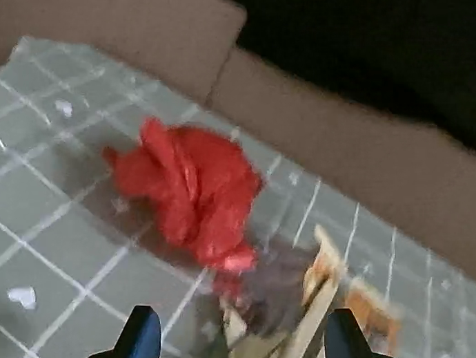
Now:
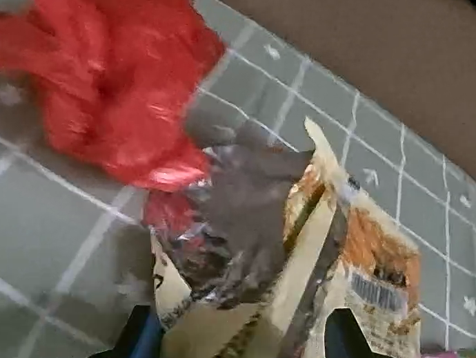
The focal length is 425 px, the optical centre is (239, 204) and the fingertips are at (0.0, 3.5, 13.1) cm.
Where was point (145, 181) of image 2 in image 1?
[219, 265]
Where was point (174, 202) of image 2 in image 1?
[233, 280]
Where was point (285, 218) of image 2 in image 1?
[303, 291]
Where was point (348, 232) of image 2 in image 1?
[345, 304]
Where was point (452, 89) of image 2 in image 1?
[432, 197]
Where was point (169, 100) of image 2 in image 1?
[235, 218]
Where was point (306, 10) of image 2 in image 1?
[318, 144]
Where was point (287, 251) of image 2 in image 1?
[304, 311]
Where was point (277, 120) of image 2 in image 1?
[297, 230]
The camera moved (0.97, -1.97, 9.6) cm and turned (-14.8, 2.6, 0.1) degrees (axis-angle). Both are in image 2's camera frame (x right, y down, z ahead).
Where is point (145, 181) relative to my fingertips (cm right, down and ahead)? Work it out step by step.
In image 1: (219, 265)
Lens distortion: small
With the camera's turn undone = (219, 265) rotated by (14.8, -2.6, -0.1) degrees = (200, 155)
Parallax in x = 200 − 145 = 55 px
Pixels from centre = 200 − 239 = -39 px
Depth = (focal length × move right − pixels from centre × move ahead) / parallax = (425 × 0.97 − (-39) × 9.6) / 55 = (412.25 − (-374.4)) / 55 = 786.65 / 55 = 14.3 cm
Right of the camera = (x − centre x) × depth / focal length = (145 − 239) × 14.3 / 425 = -3.2 cm
Down from the camera = (y − centre y) × depth / focal length = (181 − 204) × 14.3 / 425 = -0.8 cm
From the fingertips = (right, down, depth) − fingertips = (-3.2, -0.8, 14.3) − (0.0, 3.5, 13.1) = (-3.2, -4.3, 1.2) cm
If I closed now, would that point be between the fingertips? no
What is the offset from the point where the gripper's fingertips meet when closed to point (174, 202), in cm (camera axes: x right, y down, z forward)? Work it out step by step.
In image 1: (233, 280)
Lens distortion: small
With the camera's turn undone = (233, 280) rotated by (14.8, -2.6, -0.1) degrees = (214, 169)
Parallax in x = 214 − 174 = 40 px
Pixels from centre = 214 − 239 = -25 px
Depth = (focal length × move right − pixels from centre × move ahead) / parallax = (425 × 0.97 − (-25) × 9.6) / 40 = (412.25 − (-240)) / 40 = 652.25 / 40 = 16.3 cm
Right of the camera = (x − centre x) × depth / focal length = (174 − 239) × 16.3 / 425 = -2.5 cm
Down from the camera = (y − centre y) × depth / focal length = (202 − 204) × 16.3 / 425 = -0.1 cm
From the fingertips = (right, down, depth) − fingertips = (-2.5, -0.1, 16.3) − (0.0, 3.5, 13.1) = (-2.5, -3.6, 3.2) cm
If I closed now, would that point be between the fingertips? no
